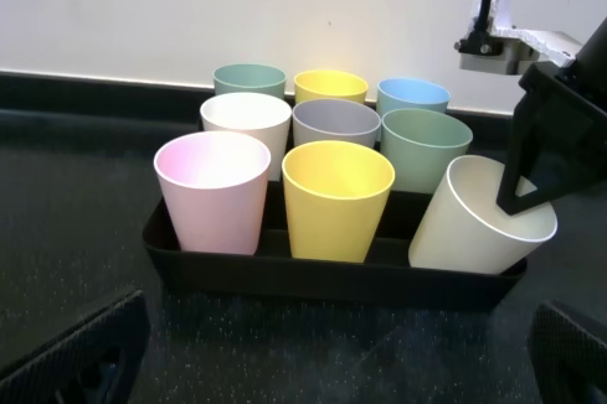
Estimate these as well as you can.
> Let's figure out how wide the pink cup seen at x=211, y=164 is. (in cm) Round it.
6 cm.
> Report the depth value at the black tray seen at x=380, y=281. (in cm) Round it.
26 cm.
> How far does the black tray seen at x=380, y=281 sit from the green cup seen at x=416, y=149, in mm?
109 mm.
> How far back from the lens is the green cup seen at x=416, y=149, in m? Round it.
0.31 m.
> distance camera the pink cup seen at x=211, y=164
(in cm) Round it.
29 cm.
